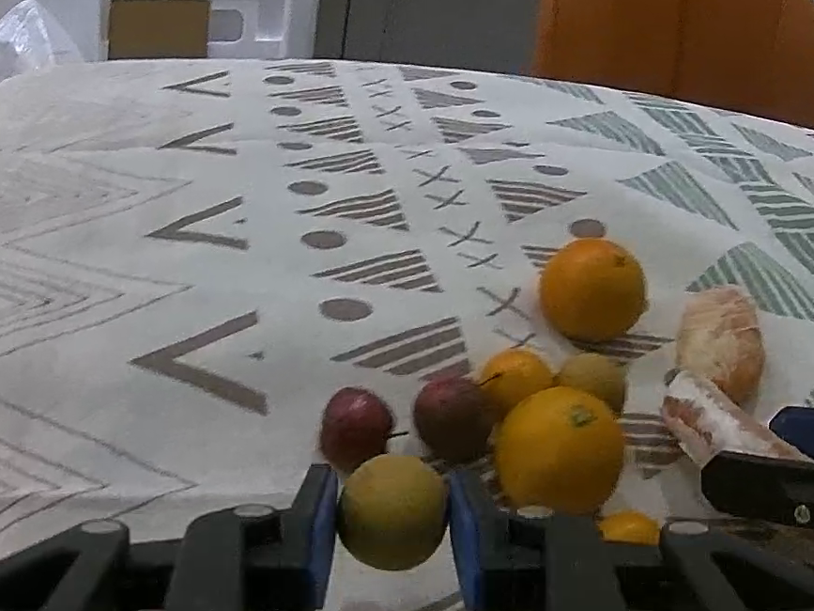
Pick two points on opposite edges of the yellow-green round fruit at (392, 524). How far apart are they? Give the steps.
Real size ≈ 2.4 cm
Opposite edges: (392, 454), (392, 570)
Apparent size = 570 - 454 = 116 px
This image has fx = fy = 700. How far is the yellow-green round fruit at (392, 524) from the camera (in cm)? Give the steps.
Depth = focal length · real size / apparent size = 700 · 2.4 / 116 = 14.5 cm
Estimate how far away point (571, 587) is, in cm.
8.0
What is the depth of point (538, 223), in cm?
31.5
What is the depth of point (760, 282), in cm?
30.6
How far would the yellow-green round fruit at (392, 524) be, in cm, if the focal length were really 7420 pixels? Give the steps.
Depth = focal length · real size / apparent size = 7420 · 2.4 / 116 = 153.5 cm
